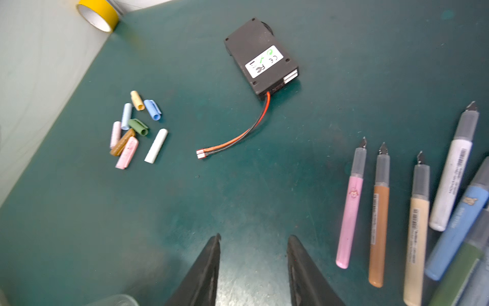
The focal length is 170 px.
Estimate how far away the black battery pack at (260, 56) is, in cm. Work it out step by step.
Actual size ≈ 6.6 cm
Endpoints: (242, 71), (279, 43)
Apparent size = √((279 - 242)² + (71 - 43)²) = 46 px
Depth = focal length · actual size / apparent size = 170 · 6.6 / 46 = 24.4 cm
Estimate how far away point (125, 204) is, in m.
0.283
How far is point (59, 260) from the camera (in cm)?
28.9
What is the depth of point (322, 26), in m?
0.272
